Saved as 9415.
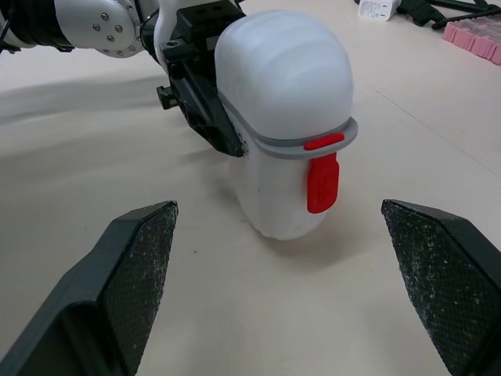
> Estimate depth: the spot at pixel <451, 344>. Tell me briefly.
The spot at pixel <451, 344> sits about 6.9 cm away.
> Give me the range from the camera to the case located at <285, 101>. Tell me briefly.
I'd estimate 11.1 cm.
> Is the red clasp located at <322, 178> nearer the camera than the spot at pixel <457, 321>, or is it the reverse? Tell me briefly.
The nearer one is the spot at pixel <457, 321>.
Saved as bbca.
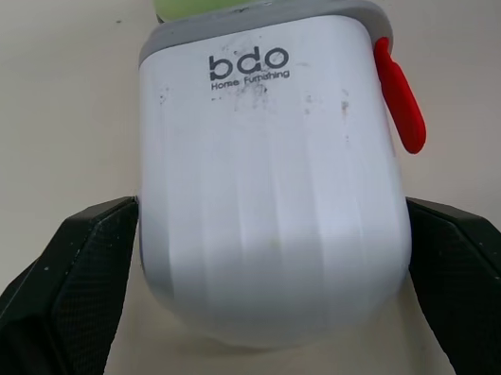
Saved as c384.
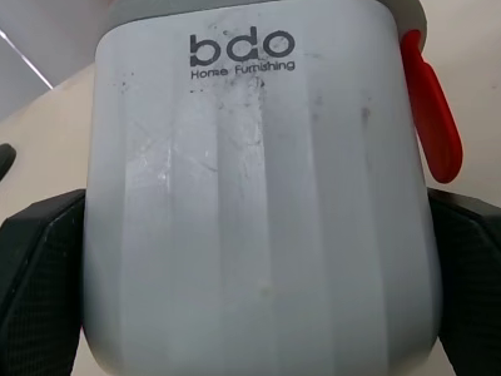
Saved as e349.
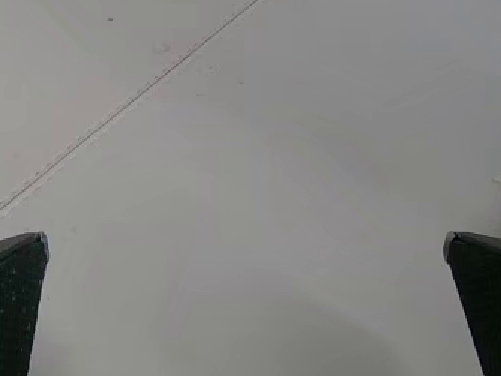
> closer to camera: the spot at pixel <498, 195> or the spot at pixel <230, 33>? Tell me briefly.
Closer: the spot at pixel <498, 195>
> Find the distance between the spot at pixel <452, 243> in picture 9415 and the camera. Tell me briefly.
Roughly 6.8 cm from the viewpoint.
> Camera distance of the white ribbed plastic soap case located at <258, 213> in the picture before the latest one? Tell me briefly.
Roughly 7.3 cm from the viewpoint.
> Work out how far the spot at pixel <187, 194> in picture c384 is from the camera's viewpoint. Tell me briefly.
I'd estimate 7.6 cm.
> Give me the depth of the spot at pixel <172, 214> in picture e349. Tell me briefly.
Around 16.8 cm.
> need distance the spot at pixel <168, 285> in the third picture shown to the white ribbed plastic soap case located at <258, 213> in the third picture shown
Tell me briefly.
Around 1.7 cm, point to point.
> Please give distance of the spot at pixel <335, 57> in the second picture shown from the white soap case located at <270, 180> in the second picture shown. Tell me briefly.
Approximately 3.4 cm.
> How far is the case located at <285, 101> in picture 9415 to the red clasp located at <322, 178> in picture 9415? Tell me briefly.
roughly 4.2 cm
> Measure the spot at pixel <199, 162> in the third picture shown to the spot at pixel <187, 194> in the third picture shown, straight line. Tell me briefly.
It comes to 0.6 cm.
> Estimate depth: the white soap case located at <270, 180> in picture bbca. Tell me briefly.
About 7.7 cm.
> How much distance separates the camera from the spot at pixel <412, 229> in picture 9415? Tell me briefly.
It's roughly 8.5 cm from the lens.
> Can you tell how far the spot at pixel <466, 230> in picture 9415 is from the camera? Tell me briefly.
It's about 7.0 cm away.
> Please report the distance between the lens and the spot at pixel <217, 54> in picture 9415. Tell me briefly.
14.3 cm from the camera.
